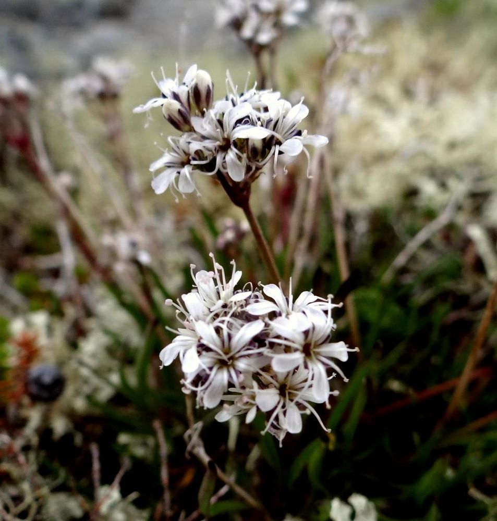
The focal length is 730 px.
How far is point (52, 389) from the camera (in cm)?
13.3
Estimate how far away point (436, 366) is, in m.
0.14
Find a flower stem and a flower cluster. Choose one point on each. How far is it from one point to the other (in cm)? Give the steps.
Flower stem: pixel (262, 243), depth ≈ 9.8 cm
Flower cluster: pixel (255, 349), depth ≈ 8.2 cm
Offset across the image ≈ 1.2 cm
Depth offset = 9.8 - 8.2 = 1.6 cm
Straight-line distance = sqrt(offset across the image^2 + depth offset^2) = sqrt(1.2^2 + 1.6^2) = 2.0 cm
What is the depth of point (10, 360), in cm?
14.4
